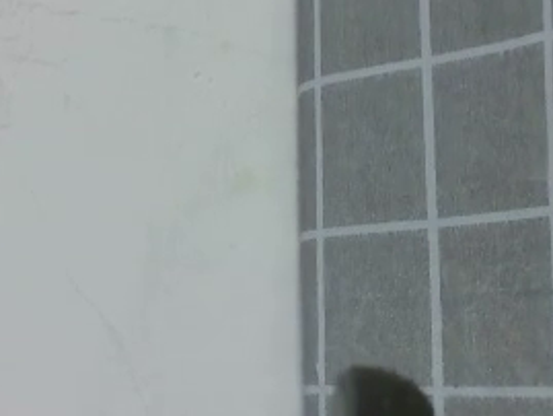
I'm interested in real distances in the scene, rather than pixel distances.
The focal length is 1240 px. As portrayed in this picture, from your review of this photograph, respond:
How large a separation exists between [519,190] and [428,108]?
0.040 meters

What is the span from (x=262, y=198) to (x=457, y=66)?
0.074 metres

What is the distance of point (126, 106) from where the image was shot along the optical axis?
36.2 centimetres

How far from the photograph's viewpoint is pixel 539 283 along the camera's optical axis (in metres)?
0.335

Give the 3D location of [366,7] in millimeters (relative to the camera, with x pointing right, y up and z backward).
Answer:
(28, 62, -388)

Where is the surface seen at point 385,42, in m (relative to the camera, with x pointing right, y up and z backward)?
(0.033, 0.050, -0.381)

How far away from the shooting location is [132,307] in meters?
0.353

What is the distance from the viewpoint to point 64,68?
349 mm

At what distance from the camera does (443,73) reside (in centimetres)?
36.5

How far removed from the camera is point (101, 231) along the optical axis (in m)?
0.349

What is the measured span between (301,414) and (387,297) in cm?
4.9

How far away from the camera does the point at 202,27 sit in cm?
38.6

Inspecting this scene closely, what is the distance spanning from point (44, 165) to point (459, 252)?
118 mm

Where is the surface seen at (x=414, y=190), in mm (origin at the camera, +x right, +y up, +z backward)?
(40, 5, -368)

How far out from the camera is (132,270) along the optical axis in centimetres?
35.5

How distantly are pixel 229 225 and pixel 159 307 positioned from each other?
38 mm

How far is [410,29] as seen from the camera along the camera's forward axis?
37.4 centimetres

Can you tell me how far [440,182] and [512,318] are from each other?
46 mm
